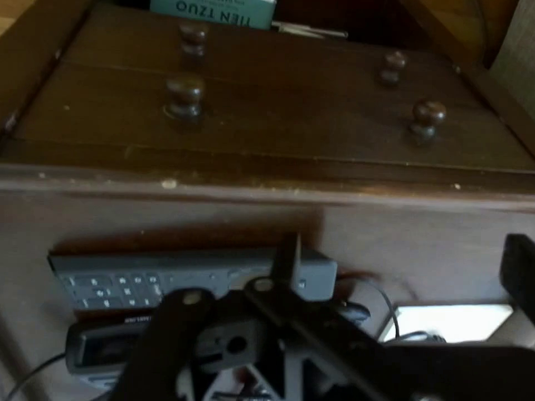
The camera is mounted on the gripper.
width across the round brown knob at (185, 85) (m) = 0.021
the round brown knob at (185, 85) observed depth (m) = 0.273
